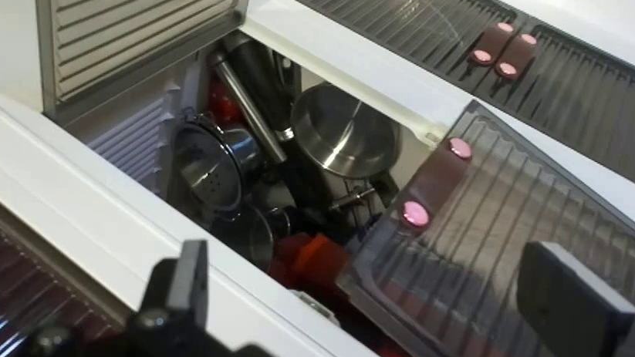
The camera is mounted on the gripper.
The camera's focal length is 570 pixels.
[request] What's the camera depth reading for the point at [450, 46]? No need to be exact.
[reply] 22 inches.
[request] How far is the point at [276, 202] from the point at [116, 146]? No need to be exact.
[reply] 7 inches.
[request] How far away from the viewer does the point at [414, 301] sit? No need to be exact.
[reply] 13 inches.
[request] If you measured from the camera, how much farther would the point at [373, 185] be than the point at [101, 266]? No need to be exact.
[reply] 10 inches.
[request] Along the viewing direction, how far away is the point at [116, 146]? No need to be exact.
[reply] 20 inches.
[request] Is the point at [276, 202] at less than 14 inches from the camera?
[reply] No.
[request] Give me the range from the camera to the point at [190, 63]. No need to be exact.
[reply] 20 inches.
